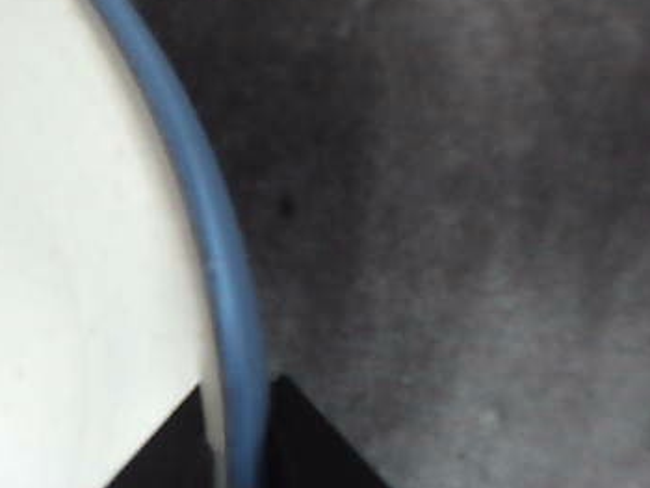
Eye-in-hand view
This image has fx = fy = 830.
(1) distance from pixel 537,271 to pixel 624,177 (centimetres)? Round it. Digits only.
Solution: 2
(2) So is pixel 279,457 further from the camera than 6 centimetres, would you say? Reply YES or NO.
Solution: YES
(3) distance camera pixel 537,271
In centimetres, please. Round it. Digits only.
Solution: 15
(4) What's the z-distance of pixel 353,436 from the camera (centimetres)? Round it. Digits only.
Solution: 17
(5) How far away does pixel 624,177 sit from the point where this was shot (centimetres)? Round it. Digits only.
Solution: 15
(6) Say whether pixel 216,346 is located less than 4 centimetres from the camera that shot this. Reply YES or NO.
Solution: NO
